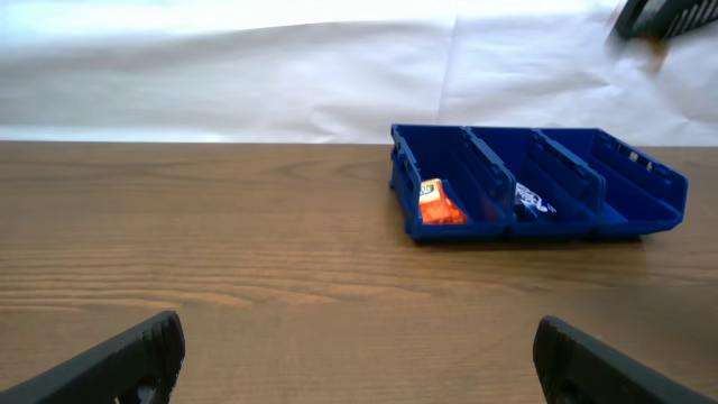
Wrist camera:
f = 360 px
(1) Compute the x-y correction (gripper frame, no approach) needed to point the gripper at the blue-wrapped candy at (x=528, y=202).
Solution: right 18 cm, down 11 cm
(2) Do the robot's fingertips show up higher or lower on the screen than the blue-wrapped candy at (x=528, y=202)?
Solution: lower
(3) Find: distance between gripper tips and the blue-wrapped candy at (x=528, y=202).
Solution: approx. 38 cm
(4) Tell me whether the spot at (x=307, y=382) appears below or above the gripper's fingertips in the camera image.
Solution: below
